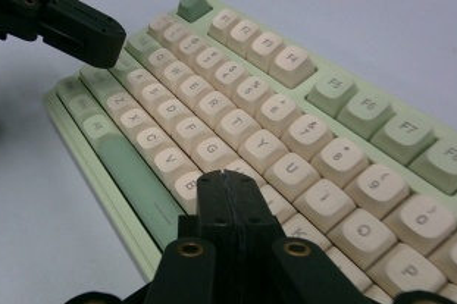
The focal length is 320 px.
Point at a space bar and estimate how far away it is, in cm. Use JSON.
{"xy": [150, 200], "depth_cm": 14.8}
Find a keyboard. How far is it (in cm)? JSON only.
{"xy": [218, 99], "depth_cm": 17.0}
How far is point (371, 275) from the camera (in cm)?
11.4
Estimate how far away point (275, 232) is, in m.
0.074
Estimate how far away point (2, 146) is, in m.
0.229
